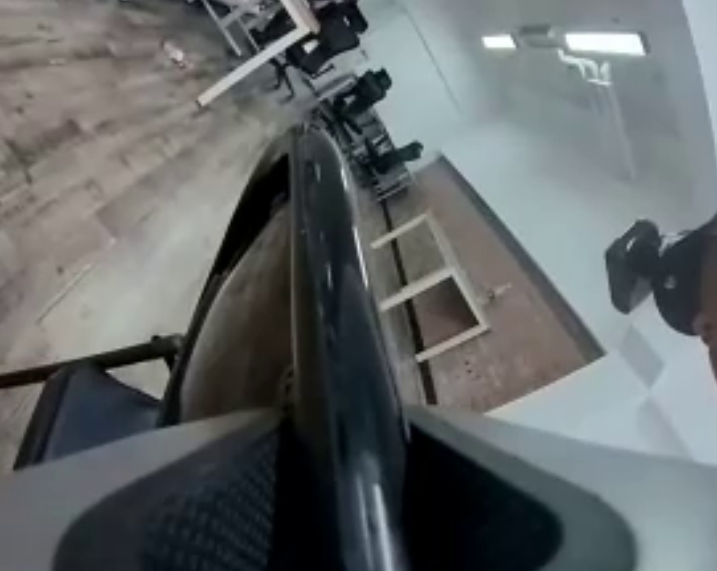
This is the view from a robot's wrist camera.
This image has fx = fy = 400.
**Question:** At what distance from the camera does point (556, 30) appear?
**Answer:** 3338 mm

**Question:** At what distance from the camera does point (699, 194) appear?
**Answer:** 1784 mm

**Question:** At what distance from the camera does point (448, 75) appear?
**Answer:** 5857 mm

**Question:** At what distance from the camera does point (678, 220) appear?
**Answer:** 3003 mm

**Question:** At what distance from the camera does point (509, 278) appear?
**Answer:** 3826 mm

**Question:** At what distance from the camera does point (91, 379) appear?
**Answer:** 414 mm

